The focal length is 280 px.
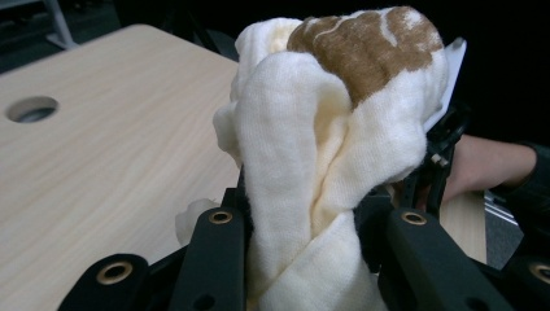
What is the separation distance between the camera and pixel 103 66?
0.40 metres

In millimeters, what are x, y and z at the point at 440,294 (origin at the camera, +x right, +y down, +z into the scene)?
(30, 25, 50)

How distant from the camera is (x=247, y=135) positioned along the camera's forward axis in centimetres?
7.0

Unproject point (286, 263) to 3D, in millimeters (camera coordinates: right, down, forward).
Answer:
(3, 28, 71)

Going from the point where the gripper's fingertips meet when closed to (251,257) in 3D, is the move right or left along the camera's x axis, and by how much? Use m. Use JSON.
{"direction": "left", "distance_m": 0.017}

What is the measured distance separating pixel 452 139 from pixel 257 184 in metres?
0.20

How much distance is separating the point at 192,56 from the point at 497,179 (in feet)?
1.44

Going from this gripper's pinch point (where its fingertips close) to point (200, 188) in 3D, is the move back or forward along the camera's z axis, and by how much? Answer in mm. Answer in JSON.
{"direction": "forward", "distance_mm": 176}

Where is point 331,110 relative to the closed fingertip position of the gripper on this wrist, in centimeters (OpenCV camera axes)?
(0.5, -1.9, -3.6)

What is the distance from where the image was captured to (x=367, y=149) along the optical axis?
0.237 ft

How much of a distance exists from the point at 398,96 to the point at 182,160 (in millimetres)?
272

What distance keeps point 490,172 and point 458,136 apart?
0.349 feet

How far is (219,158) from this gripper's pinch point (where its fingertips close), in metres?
0.22

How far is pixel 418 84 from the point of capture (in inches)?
2.93

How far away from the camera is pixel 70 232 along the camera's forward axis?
237mm

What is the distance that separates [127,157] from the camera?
0.30m

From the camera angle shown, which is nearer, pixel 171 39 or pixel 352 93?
pixel 352 93

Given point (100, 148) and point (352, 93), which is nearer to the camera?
point (352, 93)

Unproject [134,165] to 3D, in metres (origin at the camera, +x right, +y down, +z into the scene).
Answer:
(-0.147, 0.011, 0.295)

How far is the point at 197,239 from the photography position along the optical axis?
6.6 cm

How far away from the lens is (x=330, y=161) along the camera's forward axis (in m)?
0.08

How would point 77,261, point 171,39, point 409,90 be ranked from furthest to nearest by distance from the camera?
point 171,39 → point 77,261 → point 409,90

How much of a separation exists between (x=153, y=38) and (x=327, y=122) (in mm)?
492

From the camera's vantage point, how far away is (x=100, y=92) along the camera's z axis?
1.192ft

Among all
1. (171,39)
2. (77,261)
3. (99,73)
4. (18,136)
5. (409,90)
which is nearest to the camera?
(409,90)

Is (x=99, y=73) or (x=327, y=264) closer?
(x=327, y=264)

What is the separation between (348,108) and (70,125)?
350mm
